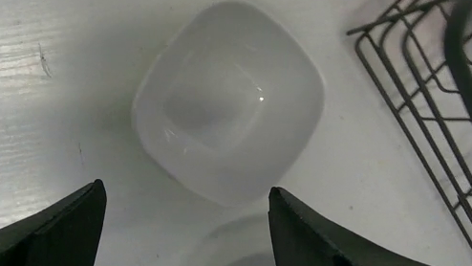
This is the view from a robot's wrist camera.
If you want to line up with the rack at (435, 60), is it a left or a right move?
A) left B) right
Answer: B)
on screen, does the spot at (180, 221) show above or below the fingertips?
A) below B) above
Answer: A)
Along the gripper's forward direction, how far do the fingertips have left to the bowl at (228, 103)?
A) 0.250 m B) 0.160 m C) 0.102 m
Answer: C)
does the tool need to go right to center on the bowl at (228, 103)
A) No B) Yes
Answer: B)
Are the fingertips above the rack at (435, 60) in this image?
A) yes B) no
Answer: B)
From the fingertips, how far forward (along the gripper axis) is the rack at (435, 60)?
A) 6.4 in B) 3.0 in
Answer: A)
